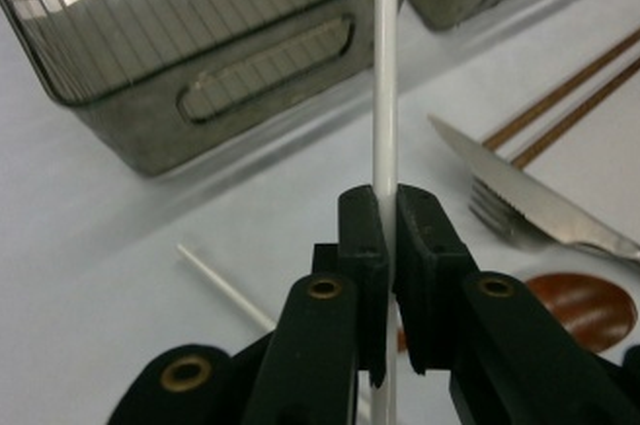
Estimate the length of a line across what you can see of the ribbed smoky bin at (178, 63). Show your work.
Physical span ≈ 14.9 cm
Opposite edges: (34, 66), (365, 66)
Span in the image = 365 - 34 = 331 px
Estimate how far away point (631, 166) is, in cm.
24.5
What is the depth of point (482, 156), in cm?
21.4
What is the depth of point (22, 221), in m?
0.199
